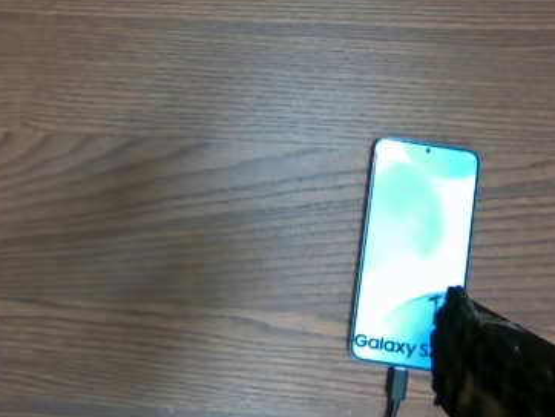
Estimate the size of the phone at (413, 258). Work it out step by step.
Actual span ≈ 15.7 cm
Edges: (400, 365), (428, 142)
Apparent span = √((428 - 400)² + (365 - 142)²) = 225 px
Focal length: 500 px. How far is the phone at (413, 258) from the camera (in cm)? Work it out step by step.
Depth = focal length · actual span / apparent span = 500 · 15.7 / 225 = 34.9 cm
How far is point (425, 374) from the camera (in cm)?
35.3
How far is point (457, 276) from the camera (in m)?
0.350
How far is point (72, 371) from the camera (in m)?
0.356
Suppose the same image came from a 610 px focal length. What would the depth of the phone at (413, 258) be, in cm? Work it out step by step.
Depth = focal length · actual span / apparent span = 610 · 15.7 / 225 = 42.6 cm
